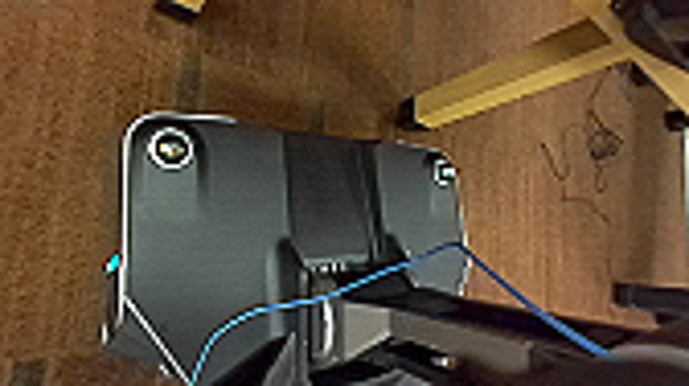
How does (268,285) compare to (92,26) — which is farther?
(92,26)

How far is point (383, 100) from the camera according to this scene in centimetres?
111.3

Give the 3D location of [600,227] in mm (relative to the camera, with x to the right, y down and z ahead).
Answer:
(1295, 176, 1876)

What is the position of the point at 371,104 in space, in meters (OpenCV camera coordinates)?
(0.078, -0.258, 1.085)

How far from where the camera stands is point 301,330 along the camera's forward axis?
1.707 ft

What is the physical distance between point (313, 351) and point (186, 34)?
701 mm

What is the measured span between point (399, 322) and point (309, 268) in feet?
0.737

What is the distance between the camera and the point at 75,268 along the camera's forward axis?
26.29 inches

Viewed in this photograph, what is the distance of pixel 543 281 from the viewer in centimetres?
154.3

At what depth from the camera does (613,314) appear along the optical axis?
187.8cm

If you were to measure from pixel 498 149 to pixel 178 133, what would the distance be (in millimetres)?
1231

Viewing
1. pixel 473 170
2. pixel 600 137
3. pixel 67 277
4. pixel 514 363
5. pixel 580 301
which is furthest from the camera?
pixel 600 137

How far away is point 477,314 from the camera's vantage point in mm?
432

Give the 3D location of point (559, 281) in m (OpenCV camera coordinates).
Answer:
(0.935, 0.383, 1.614)

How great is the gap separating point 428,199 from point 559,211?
118.2cm

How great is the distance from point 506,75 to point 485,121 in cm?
55.2

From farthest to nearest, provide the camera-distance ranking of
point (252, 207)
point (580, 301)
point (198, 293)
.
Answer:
point (580, 301) > point (252, 207) > point (198, 293)

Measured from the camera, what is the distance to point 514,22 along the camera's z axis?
1577 millimetres

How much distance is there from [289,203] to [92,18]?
0.535m

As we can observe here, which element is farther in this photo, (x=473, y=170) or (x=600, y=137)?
(x=600, y=137)

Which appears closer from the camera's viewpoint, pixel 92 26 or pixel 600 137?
pixel 92 26

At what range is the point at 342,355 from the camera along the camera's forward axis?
0.479 metres

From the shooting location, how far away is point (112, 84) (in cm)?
72.2
